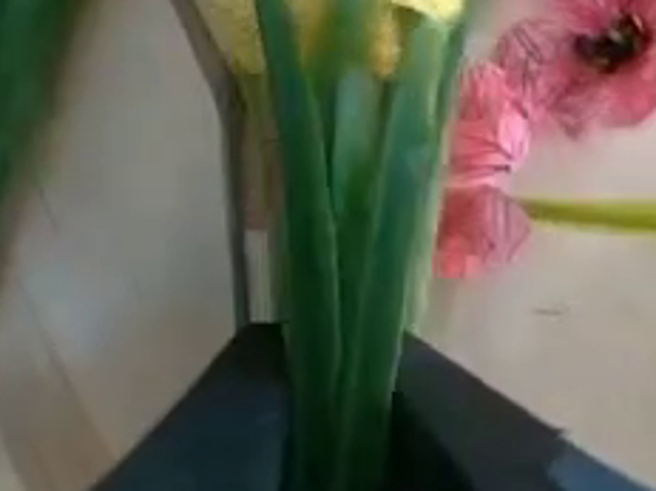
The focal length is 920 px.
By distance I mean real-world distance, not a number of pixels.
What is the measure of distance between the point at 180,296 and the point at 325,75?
0.044m

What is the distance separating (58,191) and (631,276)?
80mm

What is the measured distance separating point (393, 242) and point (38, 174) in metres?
0.056

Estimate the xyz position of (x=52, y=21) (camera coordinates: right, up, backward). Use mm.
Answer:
(-37, 30, -121)

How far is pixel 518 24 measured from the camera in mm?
127

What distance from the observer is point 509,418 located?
3.20 inches

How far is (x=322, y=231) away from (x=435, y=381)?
0.018m

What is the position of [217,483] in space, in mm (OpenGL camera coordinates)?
(-8, -17, -67)

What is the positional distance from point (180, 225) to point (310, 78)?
0.132ft

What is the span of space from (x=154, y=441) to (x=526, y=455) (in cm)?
2.9

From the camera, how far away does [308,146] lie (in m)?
0.091

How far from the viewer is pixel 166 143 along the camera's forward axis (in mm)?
126

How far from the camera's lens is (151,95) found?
12.6 centimetres

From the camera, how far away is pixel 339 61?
91 millimetres

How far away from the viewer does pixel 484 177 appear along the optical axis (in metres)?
0.122

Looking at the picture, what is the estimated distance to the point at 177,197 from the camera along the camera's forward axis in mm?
125

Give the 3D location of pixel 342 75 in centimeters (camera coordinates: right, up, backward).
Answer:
(0.1, 1.7, -9.1)

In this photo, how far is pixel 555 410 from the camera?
0.417ft
